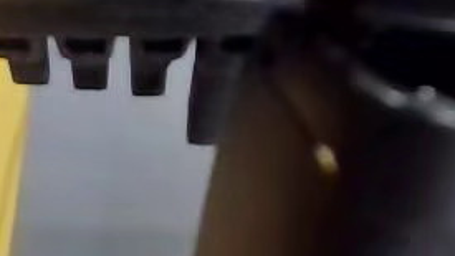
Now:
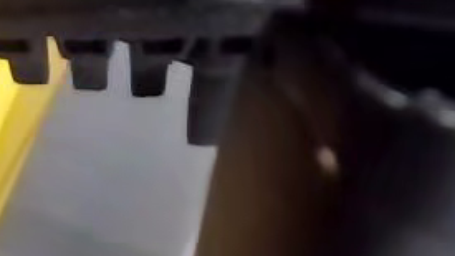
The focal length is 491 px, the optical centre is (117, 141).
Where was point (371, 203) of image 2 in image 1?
on the gripper
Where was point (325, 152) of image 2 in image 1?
on the gripper
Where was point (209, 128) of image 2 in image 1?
on the gripper
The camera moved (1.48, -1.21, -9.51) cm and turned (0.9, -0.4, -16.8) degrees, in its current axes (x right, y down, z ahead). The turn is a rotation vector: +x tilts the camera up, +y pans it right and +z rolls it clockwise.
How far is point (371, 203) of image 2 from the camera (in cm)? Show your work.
Same point in image 1: it moves with the camera, so can't triangulate
Depth by eye ≈ 3.8 cm
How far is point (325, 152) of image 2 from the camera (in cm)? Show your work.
Same point in image 1: it moves with the camera, so can't triangulate
Depth by eye ≈ 4.1 cm
